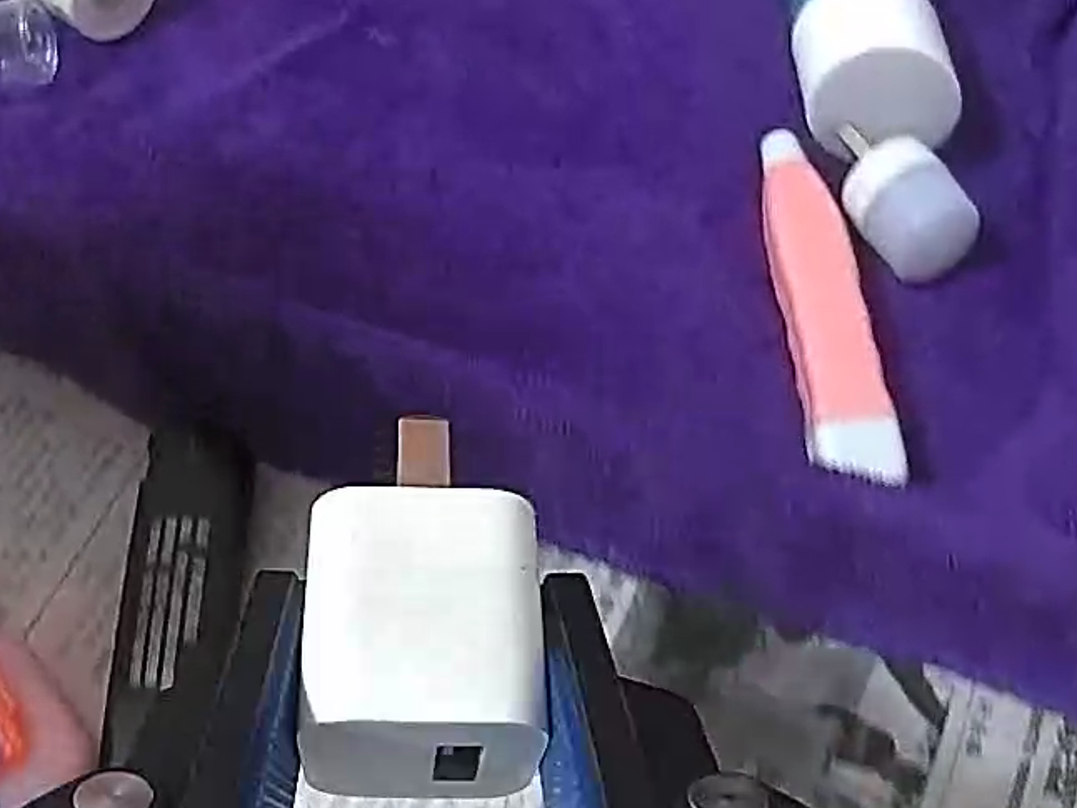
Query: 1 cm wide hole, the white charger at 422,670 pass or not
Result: Nope.
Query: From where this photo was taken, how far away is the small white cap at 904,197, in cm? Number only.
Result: 18.6
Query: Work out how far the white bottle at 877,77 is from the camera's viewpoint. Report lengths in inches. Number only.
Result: 7.7
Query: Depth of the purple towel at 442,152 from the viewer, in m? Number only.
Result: 0.234
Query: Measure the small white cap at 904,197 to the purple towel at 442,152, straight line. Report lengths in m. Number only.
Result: 0.104
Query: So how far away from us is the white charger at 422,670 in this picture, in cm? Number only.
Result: 10.1
